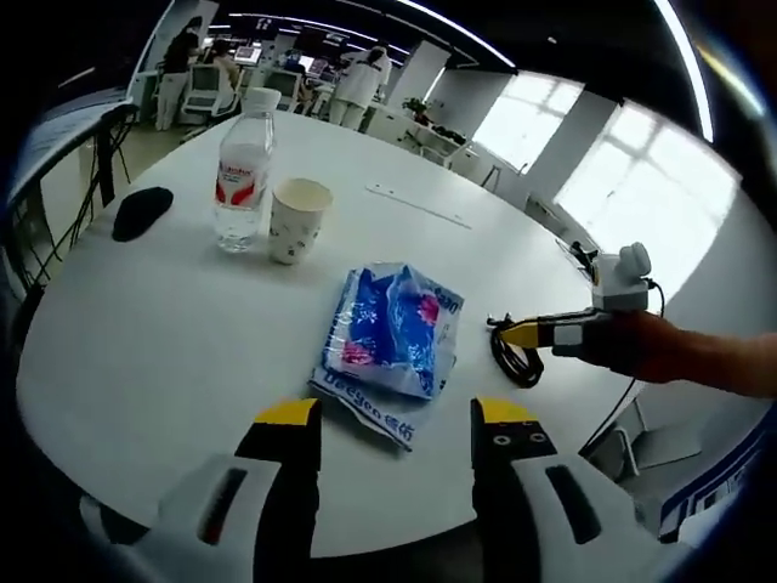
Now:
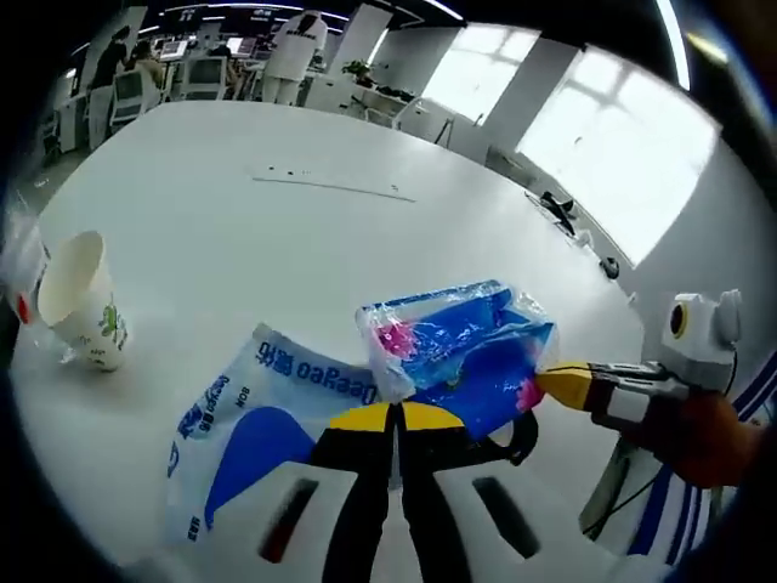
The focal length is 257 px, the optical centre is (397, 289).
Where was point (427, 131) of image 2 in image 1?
[475, 175]
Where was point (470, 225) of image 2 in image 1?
[508, 252]
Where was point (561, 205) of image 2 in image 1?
[587, 254]
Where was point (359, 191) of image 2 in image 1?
[436, 214]
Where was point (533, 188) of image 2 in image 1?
[565, 237]
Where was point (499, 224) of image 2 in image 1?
[529, 256]
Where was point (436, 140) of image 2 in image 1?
[482, 183]
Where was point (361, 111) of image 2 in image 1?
[414, 146]
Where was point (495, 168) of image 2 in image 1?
[532, 215]
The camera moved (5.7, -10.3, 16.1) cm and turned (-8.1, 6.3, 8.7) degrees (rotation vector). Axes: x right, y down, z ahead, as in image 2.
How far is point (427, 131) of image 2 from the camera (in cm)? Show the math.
In image 1: (475, 175)
Lens distortion: too large to triangulate
Depth by eye ≈ 301.5 cm
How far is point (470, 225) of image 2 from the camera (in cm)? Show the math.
In image 1: (508, 252)
Lens distortion: too large to triangulate
Depth by eye ≈ 49.9 cm
